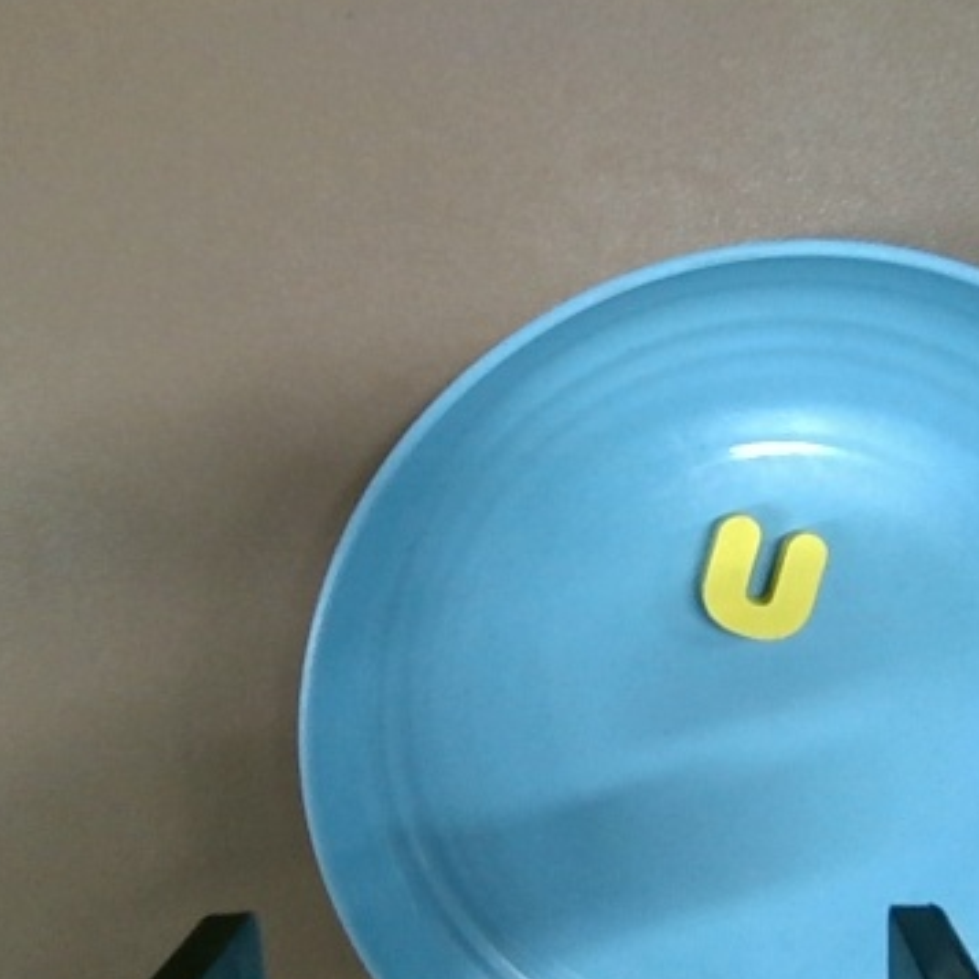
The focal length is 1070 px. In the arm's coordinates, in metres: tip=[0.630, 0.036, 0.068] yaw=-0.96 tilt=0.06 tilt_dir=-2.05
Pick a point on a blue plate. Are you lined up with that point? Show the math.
Blue plate: pixel (621, 832)
Going straight down, the gripper lands at: (585, 759)
Offset right in the picture ≈ 0.007 m
Offset up in the picture ≈ -0.017 m
Picture right, in the arm's axes = (cos(yaw), sin(yaw)) = (cos(-0.96), sin(-0.96)) = (0.574, -0.819)
Picture up, in the arm's axes = (-sin(yaw), cos(yaw)) = (0.819, 0.574)
Move = offset right · picture right + offset up · picture up = 0.007 · (0.574, -0.819) + (-0.017) · (0.819, 0.574) = (-0.010, -0.015) m
Goal = tip + move = (0.630, 0.036) + (-0.010, -0.015) = (0.620, 0.021) m
Distance to move = √((-0.010)² + (-0.015)²) = 0.018 m
Lined up (within 0.02 m)? 0.018 < 0.02, so yes
